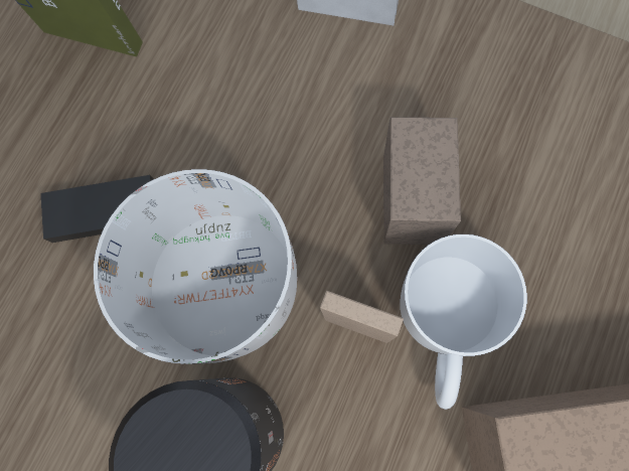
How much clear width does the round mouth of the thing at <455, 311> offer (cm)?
7.0
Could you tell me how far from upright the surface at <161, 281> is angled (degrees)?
90
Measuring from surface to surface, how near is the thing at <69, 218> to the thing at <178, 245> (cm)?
1.5
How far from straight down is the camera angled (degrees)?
14
